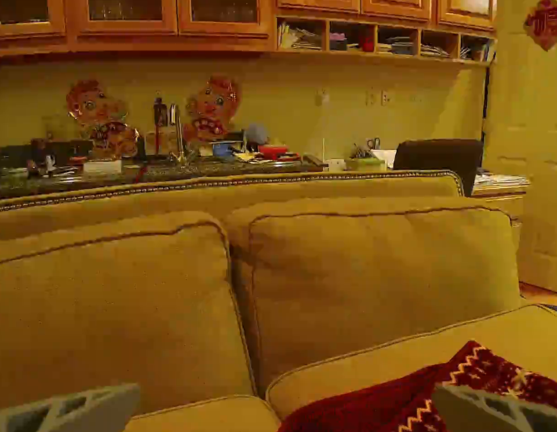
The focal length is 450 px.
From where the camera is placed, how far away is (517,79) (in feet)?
8.766

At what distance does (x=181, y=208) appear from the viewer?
864 millimetres

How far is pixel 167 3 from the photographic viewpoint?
1.831 metres

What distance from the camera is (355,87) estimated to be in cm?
248.9

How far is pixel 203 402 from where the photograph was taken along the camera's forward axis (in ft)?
1.964

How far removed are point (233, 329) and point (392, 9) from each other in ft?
6.613

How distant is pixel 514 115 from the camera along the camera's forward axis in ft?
8.916

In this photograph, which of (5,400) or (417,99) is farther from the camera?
(417,99)

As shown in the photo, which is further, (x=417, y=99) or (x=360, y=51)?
(x=417, y=99)

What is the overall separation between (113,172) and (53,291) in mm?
1146

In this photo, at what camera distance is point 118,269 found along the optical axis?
0.647 metres

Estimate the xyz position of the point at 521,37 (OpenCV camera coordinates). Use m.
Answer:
(1.476, -1.109, 2.612)

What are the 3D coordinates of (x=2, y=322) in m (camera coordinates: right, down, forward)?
(-0.383, 0.141, 0.572)

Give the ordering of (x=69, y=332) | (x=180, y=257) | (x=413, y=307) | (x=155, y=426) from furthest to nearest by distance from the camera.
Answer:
1. (x=413, y=307)
2. (x=180, y=257)
3. (x=69, y=332)
4. (x=155, y=426)

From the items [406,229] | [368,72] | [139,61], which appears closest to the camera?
[406,229]

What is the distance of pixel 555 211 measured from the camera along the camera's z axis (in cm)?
255.8

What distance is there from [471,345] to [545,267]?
2.573 meters

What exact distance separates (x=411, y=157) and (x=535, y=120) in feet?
4.813

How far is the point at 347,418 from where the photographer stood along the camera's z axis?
1.219ft

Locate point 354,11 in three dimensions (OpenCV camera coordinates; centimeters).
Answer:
(36.0, -97.4, 211.9)

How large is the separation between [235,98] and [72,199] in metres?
1.562

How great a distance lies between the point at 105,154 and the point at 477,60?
206.0 cm

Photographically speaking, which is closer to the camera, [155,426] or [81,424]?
[81,424]
